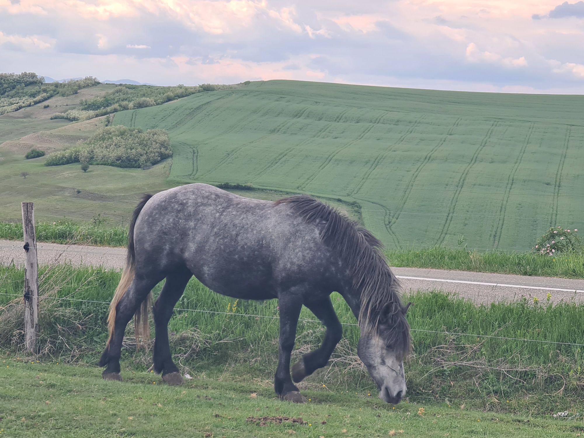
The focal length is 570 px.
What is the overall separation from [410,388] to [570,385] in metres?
1.67

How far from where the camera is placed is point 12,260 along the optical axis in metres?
8.48

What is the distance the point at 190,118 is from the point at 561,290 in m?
33.5

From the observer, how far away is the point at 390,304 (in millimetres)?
4926

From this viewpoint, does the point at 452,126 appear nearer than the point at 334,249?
No

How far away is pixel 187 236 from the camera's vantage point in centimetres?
580

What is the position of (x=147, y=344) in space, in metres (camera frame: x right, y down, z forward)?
(-1.79, 1.54, 7.03)

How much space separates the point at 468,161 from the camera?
101 feet

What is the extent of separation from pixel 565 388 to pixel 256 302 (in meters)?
3.95

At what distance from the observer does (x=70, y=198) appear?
80.0 feet

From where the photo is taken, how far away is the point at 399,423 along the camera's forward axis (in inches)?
187

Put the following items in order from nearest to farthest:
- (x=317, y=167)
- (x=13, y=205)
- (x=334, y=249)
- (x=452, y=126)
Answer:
(x=334, y=249) → (x=13, y=205) → (x=317, y=167) → (x=452, y=126)

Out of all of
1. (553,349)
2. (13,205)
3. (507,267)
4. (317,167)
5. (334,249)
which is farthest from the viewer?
(317,167)

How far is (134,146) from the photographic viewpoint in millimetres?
31766

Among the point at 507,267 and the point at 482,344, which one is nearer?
the point at 482,344

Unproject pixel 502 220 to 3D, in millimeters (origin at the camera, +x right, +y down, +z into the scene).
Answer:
(8411, 64, 22766)

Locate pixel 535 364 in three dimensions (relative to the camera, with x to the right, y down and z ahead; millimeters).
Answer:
(2695, 1615, 6305)

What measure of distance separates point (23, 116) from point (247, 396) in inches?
1849

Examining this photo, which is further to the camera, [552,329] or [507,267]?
[507,267]

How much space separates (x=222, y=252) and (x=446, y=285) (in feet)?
17.9

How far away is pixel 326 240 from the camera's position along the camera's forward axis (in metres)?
5.28

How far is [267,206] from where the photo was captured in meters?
5.72

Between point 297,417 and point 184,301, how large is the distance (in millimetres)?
3675
